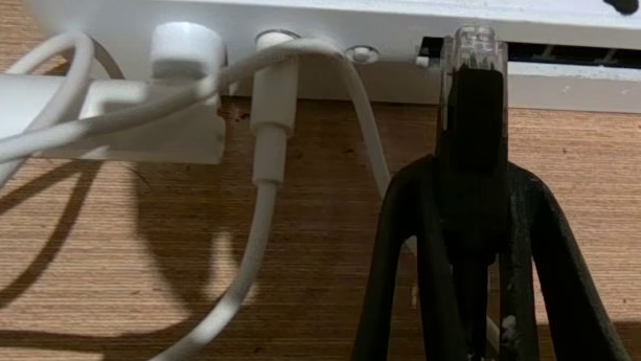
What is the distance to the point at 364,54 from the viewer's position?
13.2 cm

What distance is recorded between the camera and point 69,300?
0.136 m

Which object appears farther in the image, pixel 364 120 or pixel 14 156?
pixel 364 120

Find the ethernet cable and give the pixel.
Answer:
[474,102]

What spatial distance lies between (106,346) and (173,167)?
0.038 meters

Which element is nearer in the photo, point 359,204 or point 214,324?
point 214,324

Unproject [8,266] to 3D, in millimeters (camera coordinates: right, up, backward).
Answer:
(-60, -17, -139)

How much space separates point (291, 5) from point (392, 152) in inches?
1.67

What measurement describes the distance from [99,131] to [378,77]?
56 millimetres

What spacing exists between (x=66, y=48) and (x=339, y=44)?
52mm

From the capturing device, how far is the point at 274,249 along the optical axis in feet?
0.462

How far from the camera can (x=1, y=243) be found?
14.1cm

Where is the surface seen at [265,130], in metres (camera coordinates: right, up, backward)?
(-0.009, 0.009, -0.125)

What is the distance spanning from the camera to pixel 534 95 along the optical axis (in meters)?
0.147

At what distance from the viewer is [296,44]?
12.7cm

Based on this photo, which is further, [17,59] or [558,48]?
[17,59]

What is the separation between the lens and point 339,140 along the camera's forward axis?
151 mm

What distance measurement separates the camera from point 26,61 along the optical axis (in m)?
0.141
